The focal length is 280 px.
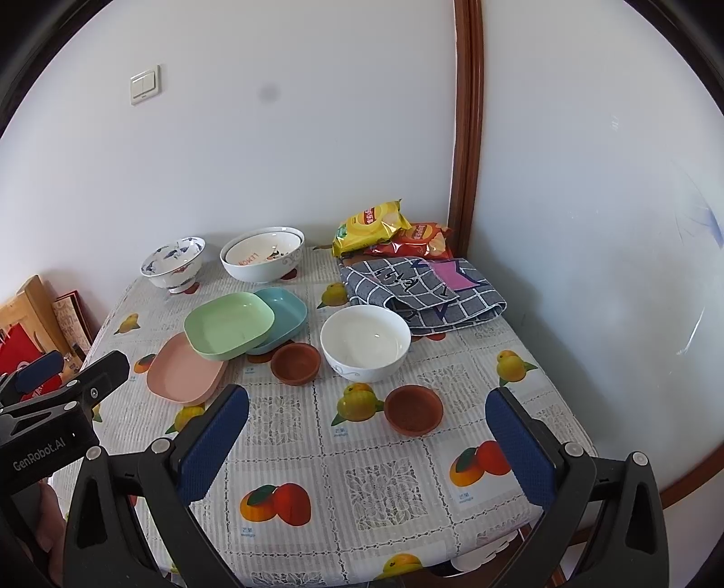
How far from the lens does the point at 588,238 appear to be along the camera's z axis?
372 millimetres

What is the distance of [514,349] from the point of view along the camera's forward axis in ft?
1.395

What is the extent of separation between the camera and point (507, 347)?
0.431m

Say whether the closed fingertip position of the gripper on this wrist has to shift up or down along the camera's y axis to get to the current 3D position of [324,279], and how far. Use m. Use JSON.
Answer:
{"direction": "up", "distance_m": 0.098}

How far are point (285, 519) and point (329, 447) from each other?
10.7 cm

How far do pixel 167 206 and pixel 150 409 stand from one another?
1.707 feet

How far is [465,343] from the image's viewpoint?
44.1 cm

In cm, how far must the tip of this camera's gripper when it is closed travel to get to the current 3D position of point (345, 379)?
27.0

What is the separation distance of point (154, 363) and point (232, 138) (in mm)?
522

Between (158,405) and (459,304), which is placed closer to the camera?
(158,405)

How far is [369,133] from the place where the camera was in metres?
0.593

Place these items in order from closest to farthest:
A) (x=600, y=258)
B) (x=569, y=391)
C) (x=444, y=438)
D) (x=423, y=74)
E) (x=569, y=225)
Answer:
1. (x=444, y=438)
2. (x=600, y=258)
3. (x=569, y=225)
4. (x=569, y=391)
5. (x=423, y=74)

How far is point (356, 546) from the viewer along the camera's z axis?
0.692 feet

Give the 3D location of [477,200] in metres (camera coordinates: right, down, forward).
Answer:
(0.300, -0.296, 0.683)

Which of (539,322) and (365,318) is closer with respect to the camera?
(365,318)

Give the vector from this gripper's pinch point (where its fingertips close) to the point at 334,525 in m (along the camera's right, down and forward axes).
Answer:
(-0.037, 0.195, 0.101)

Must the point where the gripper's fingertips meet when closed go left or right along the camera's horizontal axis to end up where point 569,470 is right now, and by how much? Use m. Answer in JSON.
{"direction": "right", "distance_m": 0.057}

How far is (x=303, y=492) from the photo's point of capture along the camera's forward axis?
10.20 inches

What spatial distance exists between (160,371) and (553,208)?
2.545 feet

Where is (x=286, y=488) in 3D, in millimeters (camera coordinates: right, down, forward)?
(-93, 205, 261)

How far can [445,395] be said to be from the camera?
363 millimetres

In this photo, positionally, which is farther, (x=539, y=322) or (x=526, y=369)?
(x=539, y=322)

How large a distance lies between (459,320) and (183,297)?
59.0 cm

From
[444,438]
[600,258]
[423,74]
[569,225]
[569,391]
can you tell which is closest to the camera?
[444,438]

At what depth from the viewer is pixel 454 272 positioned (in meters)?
0.529

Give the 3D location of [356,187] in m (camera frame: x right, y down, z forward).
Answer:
(-0.030, -0.313, 0.670)

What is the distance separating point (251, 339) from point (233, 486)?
0.662 ft
